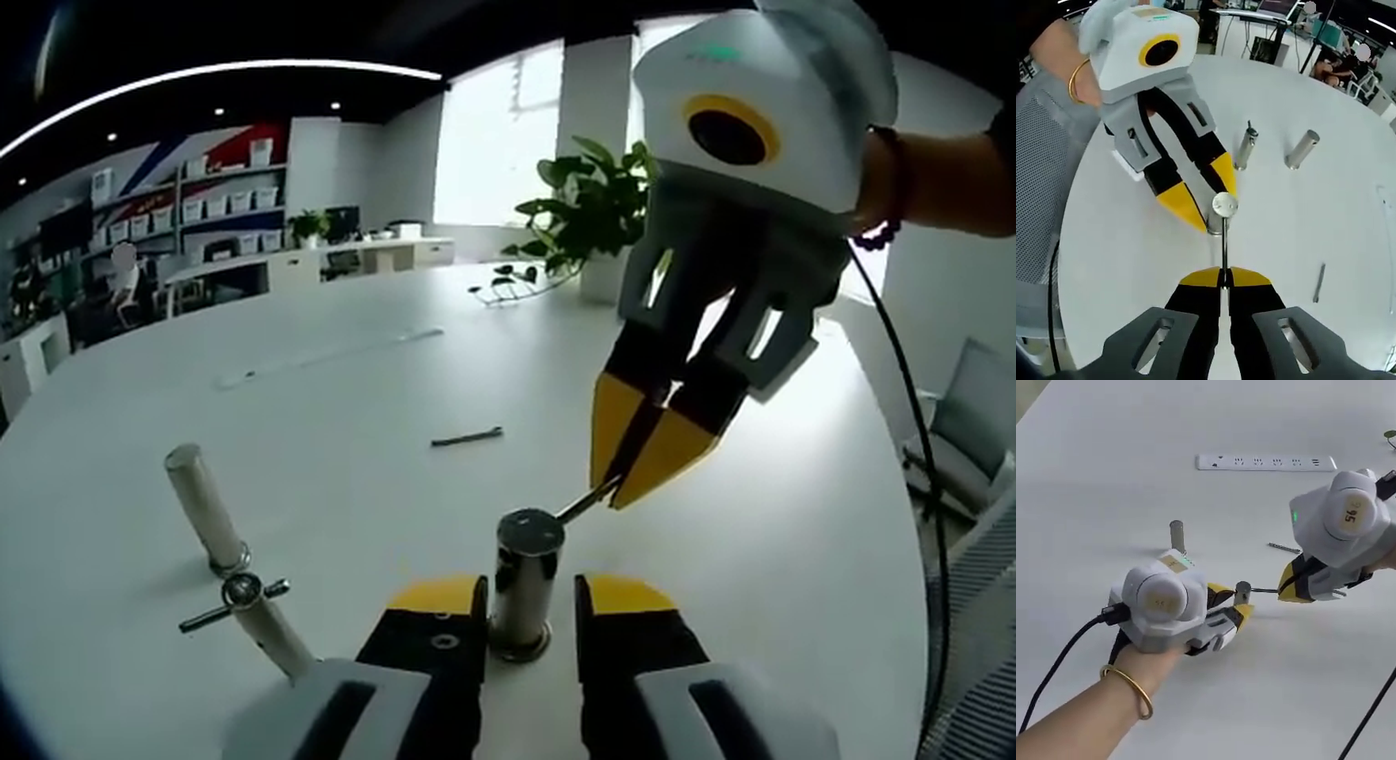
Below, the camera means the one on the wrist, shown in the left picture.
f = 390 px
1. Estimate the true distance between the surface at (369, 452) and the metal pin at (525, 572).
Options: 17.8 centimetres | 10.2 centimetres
17.8 centimetres
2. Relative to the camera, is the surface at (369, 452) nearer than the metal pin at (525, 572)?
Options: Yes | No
No
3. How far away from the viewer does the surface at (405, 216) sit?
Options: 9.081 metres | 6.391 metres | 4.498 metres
4.498 metres
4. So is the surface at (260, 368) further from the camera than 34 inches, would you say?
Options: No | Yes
No
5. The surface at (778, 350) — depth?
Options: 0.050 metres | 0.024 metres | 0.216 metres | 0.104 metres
0.104 metres
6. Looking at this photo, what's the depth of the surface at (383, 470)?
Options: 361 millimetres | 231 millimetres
231 millimetres
